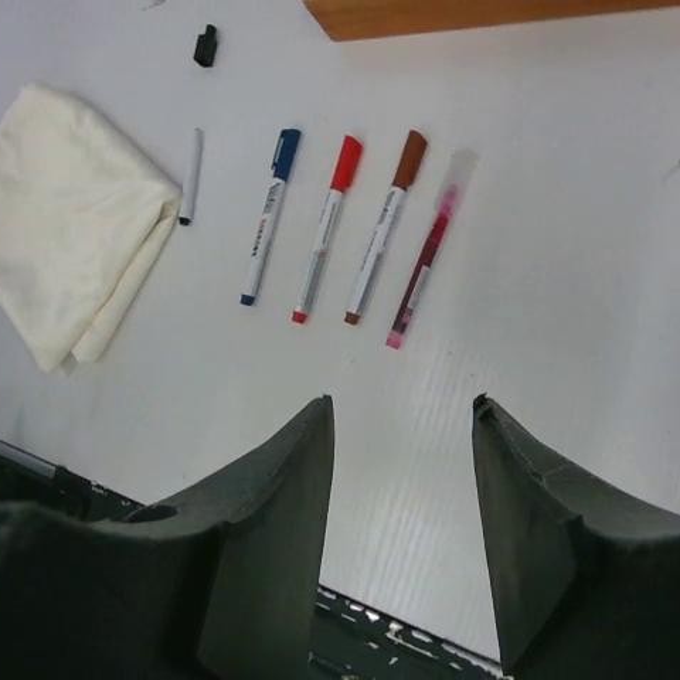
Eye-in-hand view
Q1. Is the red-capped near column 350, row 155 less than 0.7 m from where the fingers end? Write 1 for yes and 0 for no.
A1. 1

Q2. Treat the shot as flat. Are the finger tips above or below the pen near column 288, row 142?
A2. below

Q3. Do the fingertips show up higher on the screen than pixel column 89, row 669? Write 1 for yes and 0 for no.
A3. 1

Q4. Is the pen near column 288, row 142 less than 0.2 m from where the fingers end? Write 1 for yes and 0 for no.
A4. 0

